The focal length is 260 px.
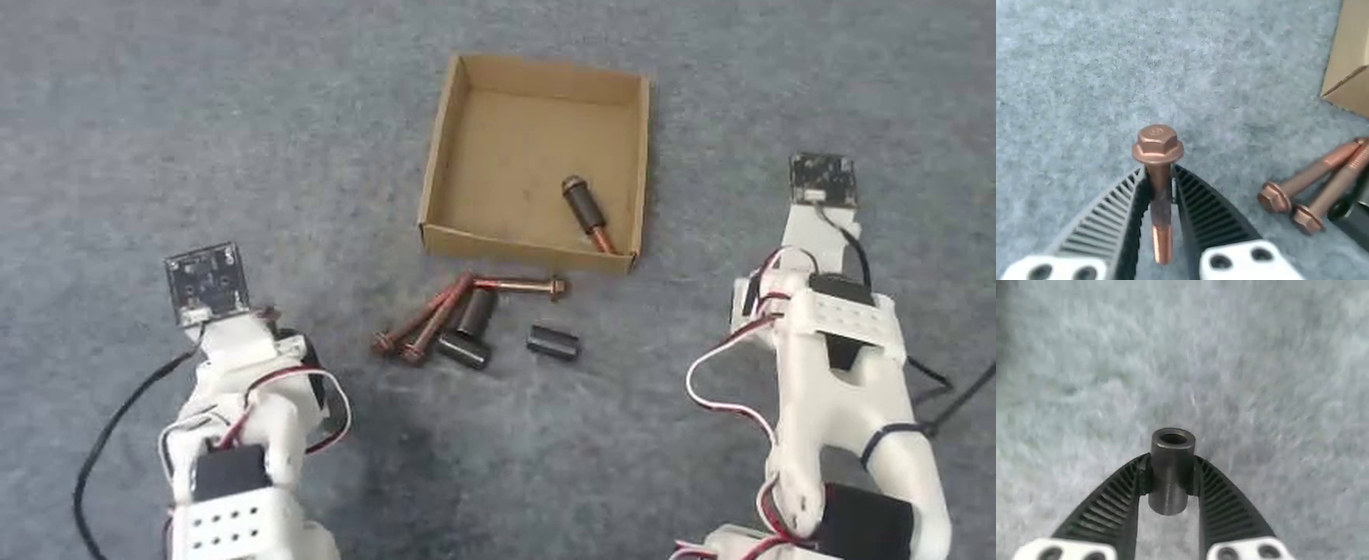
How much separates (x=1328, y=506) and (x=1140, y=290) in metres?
0.144

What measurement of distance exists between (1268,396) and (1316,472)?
0.047 meters

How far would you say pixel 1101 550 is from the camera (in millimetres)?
74

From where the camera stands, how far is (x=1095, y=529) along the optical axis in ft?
0.268

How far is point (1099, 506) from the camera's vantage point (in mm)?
91

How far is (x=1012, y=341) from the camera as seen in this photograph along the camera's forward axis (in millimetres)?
125

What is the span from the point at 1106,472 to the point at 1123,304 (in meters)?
0.083

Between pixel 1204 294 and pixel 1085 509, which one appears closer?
pixel 1085 509

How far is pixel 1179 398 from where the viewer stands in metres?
0.131

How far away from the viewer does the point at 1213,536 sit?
3.19 inches

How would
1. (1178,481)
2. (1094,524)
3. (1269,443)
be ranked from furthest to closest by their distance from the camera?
1. (1269,443)
2. (1178,481)
3. (1094,524)

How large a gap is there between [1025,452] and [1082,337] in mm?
64

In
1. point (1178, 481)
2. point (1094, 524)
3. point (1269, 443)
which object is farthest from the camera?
point (1269, 443)

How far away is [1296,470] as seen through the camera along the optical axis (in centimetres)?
13.6

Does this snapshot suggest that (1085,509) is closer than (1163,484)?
Yes

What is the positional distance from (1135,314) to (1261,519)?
4.11 inches

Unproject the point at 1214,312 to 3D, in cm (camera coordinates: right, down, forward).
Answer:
(1.2, -5.1, 12.6)

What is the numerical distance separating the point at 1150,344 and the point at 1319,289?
0.086 m

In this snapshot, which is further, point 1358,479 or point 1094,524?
point 1358,479

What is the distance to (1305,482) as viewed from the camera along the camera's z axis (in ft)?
0.447

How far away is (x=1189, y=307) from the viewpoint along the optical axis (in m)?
0.125

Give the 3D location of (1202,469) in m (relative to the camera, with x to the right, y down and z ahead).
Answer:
(0.006, 0.021, 0.113)

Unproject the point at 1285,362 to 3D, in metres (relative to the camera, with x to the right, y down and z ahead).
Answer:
(0.047, -0.028, 0.129)
